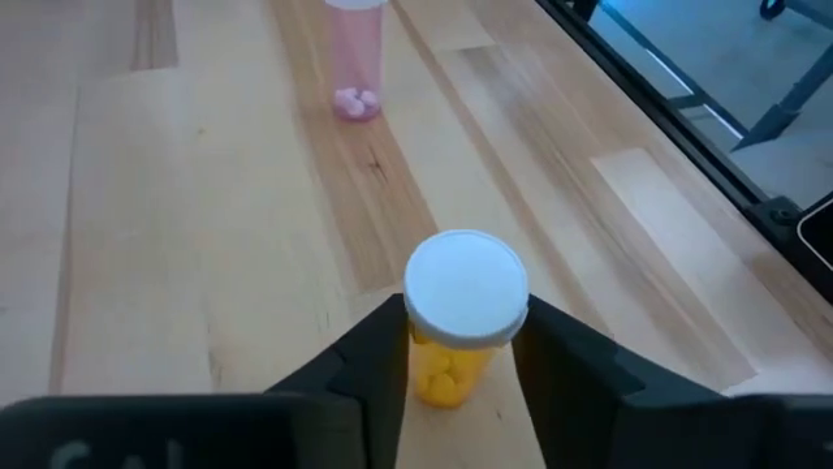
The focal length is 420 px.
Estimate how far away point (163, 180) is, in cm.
17.2
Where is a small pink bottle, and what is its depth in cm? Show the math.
Position in the image: (348, 46)
Opposite edges: (331, 60), (380, 60)
Apparent size = 380 − 331 = 49 px
Actual size ≈ 2.2 cm
Depth = focal length × actual size / apparent size = 420 × 2.2 / 49 = 18.9 cm
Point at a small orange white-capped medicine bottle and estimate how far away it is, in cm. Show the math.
Position in the image: (466, 287)
Opposite edges: (410, 319), (525, 319)
Apparent size = 525 − 410 = 115 px
Actual size ≈ 2.3 cm
Depth = focal length × actual size / apparent size = 420 × 2.3 / 115 = 8.4 cm
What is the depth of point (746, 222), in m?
0.19
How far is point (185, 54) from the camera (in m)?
0.22
